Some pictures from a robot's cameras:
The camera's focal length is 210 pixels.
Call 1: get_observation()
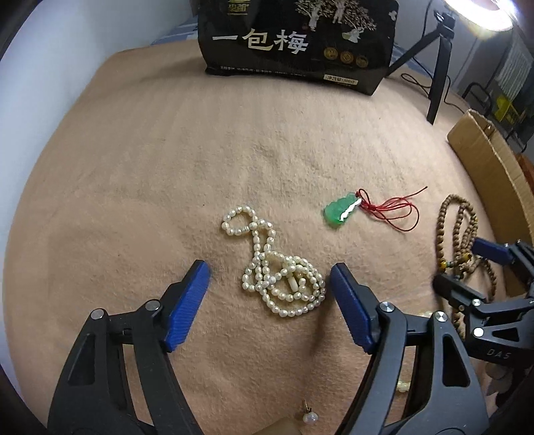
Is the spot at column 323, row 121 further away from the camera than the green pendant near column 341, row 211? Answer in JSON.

{"estimate": true}

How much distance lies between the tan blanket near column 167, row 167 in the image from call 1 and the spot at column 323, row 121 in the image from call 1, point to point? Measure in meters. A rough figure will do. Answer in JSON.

{"estimate_m": 0.15}

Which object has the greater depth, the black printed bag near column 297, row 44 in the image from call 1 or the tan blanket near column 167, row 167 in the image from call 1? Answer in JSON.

{"estimate": "black printed bag"}

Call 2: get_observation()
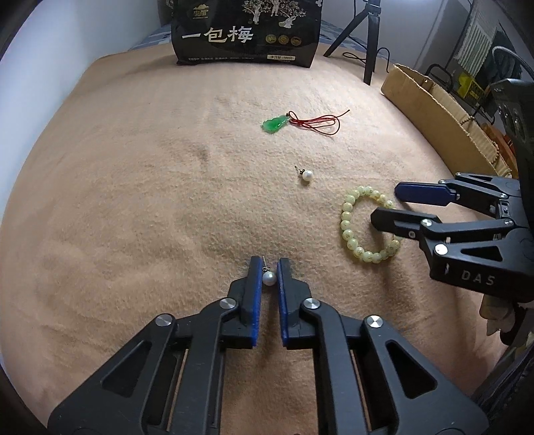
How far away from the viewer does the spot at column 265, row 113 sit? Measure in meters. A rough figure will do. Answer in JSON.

{"estimate_m": 0.19}

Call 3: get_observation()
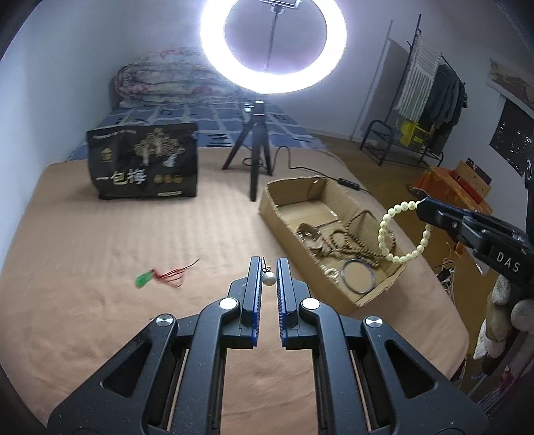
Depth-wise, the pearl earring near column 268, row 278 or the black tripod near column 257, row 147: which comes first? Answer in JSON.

{"estimate": "pearl earring"}

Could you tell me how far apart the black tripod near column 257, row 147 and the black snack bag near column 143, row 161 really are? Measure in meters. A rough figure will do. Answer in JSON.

{"estimate_m": 0.23}

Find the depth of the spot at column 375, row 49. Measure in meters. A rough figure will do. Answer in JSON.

{"estimate_m": 1.35}

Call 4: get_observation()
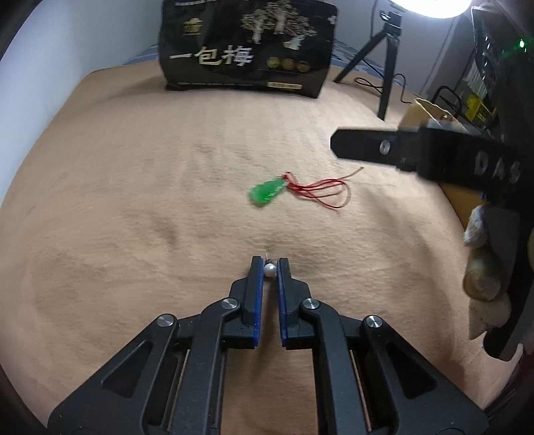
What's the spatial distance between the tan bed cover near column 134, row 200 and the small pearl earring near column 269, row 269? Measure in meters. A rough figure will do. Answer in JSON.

{"estimate_m": 0.11}

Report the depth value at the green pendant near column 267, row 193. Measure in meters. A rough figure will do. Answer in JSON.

{"estimate_m": 0.15}

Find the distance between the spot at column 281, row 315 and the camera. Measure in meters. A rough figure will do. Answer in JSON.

{"estimate_m": 0.08}

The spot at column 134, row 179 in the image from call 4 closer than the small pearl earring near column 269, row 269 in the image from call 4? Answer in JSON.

{"estimate": false}

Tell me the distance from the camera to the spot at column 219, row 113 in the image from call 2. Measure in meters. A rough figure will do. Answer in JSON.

{"estimate_m": 0.19}

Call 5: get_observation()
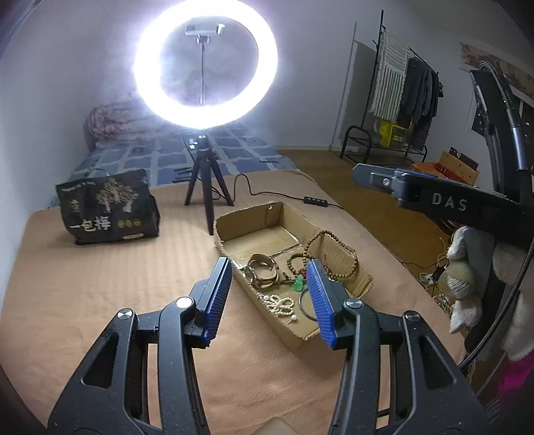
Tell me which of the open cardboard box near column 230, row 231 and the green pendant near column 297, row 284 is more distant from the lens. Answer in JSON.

{"estimate": "open cardboard box"}

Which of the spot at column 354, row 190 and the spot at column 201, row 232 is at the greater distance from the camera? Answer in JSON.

{"estimate": "spot at column 354, row 190"}

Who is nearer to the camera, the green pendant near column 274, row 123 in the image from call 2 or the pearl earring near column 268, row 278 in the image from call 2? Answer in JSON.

{"estimate": "pearl earring"}

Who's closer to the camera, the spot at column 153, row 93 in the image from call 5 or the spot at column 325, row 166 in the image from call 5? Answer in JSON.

{"estimate": "spot at column 153, row 93 in the image from call 5"}

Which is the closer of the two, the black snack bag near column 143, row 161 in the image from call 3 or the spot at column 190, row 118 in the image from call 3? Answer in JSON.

{"estimate": "black snack bag near column 143, row 161 in the image from call 3"}

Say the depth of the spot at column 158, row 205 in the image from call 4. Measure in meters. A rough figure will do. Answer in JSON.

{"estimate_m": 0.14}

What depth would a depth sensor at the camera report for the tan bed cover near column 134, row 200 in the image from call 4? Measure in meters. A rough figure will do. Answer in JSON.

{"estimate_m": 0.13}

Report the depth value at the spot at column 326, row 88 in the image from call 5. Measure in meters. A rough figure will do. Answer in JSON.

{"estimate_m": 1.71}

